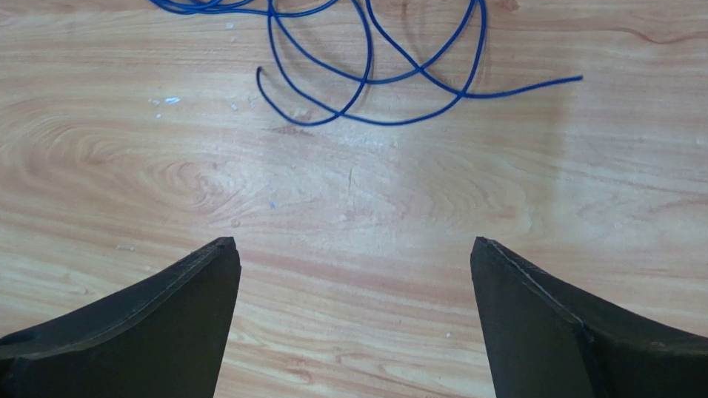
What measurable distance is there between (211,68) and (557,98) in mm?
169

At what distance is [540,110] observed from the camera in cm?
20.4

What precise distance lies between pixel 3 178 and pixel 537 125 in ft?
1.098

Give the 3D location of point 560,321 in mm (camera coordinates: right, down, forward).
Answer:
(36, 21, 83)

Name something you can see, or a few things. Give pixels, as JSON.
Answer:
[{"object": "purple cable", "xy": [370, 41]}]

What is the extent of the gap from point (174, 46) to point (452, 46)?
146 mm

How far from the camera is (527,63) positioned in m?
0.201

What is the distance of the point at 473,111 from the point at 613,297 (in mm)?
105

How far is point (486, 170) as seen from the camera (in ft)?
0.713

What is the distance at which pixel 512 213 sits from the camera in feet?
0.717

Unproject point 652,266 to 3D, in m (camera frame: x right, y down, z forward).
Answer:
(0.129, 0.029, 0.205)

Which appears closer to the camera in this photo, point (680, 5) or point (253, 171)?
point (680, 5)

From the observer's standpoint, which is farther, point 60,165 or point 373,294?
point 60,165

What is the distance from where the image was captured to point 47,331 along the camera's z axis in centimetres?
7.8

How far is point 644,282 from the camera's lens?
20.8 centimetres

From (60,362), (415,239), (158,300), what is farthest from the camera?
(415,239)

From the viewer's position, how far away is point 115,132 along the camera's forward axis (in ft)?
0.915

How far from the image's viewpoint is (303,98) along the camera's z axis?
0.237 m
